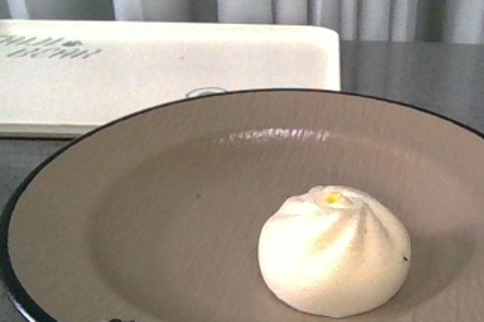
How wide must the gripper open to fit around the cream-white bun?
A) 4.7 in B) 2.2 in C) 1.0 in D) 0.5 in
B
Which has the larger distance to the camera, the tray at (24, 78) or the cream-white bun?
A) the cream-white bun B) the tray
B
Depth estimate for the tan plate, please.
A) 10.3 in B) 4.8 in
A
